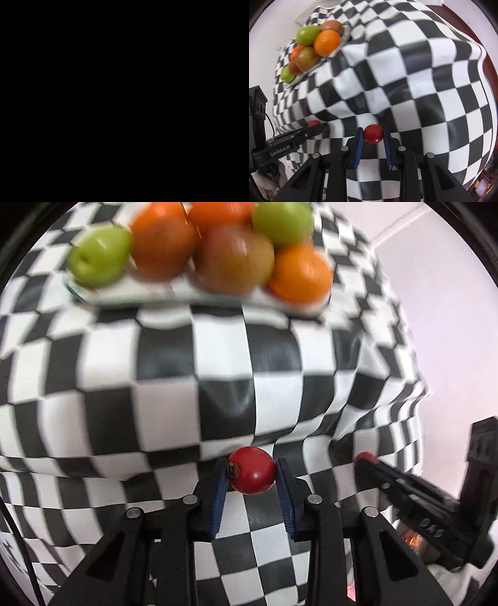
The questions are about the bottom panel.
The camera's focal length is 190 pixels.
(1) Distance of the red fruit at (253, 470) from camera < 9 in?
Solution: yes
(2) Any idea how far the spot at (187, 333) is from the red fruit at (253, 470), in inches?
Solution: 3.7 in
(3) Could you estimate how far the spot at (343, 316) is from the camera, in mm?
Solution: 156 mm
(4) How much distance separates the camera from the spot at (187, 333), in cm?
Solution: 10.8 cm
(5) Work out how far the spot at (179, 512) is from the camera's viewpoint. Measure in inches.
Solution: 2.8 in
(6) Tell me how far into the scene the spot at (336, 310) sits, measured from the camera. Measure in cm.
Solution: 15.7 cm
